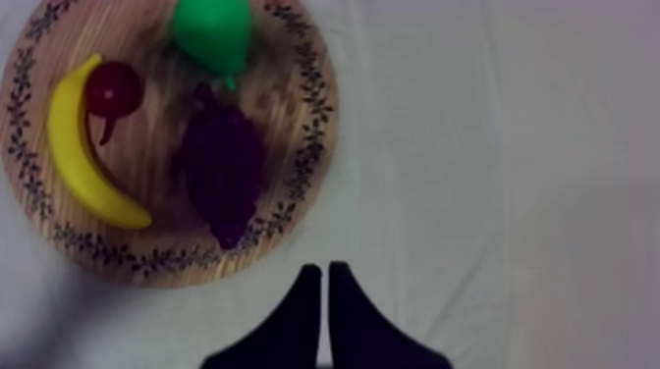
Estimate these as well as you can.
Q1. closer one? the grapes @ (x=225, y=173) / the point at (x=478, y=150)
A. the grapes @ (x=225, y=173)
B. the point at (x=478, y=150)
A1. A.

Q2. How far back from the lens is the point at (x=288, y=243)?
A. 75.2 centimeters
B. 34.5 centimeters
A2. B.

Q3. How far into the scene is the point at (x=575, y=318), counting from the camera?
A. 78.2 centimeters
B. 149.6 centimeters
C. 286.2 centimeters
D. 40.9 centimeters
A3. D.

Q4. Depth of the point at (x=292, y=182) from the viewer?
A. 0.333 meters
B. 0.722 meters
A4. A.

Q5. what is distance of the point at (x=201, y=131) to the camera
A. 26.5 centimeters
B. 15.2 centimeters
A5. A.

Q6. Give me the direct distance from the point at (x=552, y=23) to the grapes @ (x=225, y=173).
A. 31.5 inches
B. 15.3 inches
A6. B.

